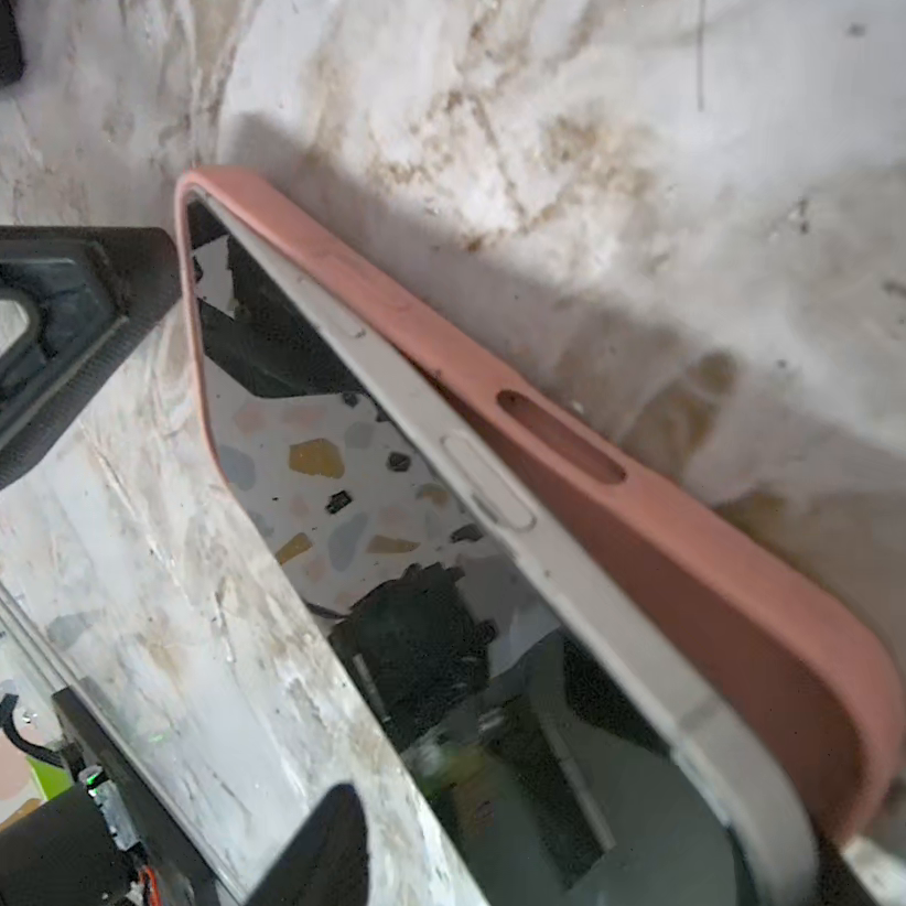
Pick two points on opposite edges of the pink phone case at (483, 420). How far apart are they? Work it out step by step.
Physical size ≈ 13.7 cm
Edges: (191, 171), (896, 773)
Size in the image = √((896 - 191)² + (773 - 171)²) = 927 px
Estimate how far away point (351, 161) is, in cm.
12.6
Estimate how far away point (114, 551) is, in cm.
30.2
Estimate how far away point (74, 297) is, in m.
0.142
